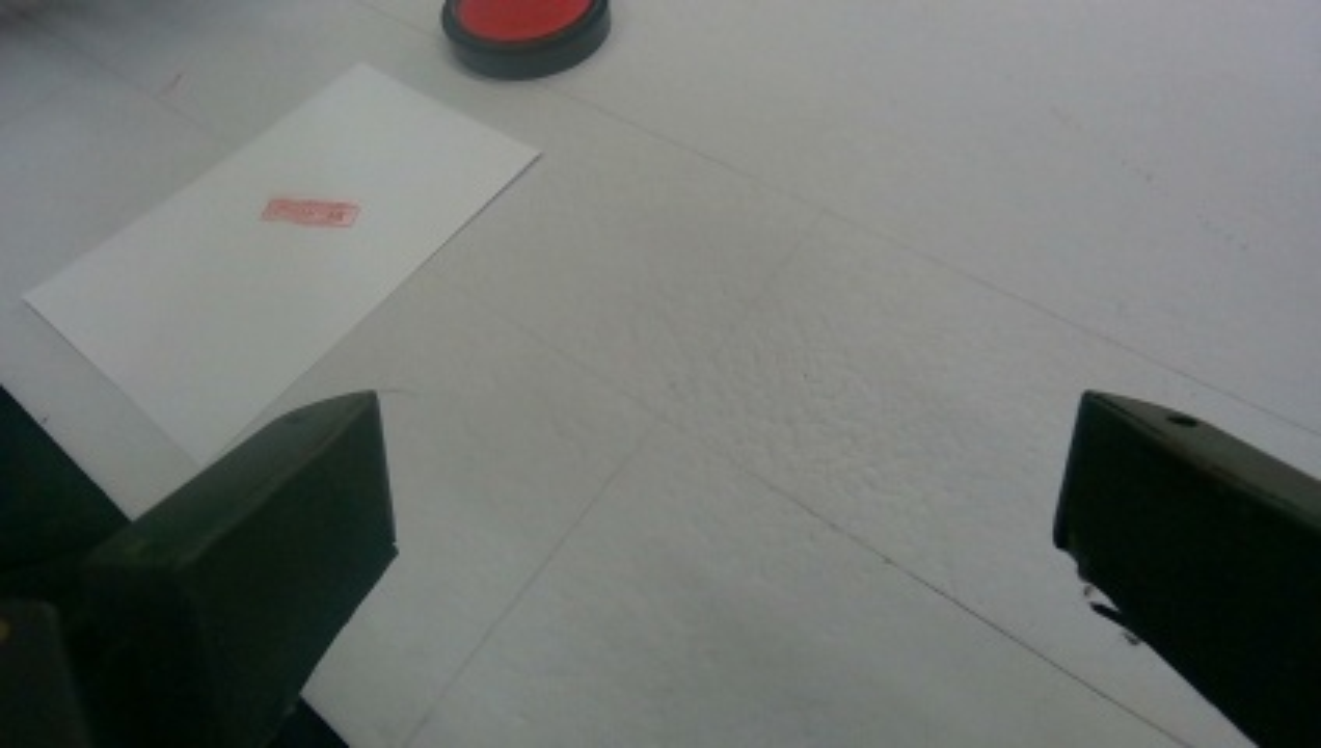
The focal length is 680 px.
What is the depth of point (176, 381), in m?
0.21
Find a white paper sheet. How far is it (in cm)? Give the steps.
Position in the image: (222, 291)
Edge pixels: (115, 380), (422, 97)
Span in pixels = sqrt((422 - 115)^2 + (380 - 97)^2) = 418 px
Actual span ≈ 14.6 cm
Distance from the camera = focal length * actual span / span in pixels = 680 * 14.6 / 418 = 23.8 cm
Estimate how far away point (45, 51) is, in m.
0.30
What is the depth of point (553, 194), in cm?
23.5
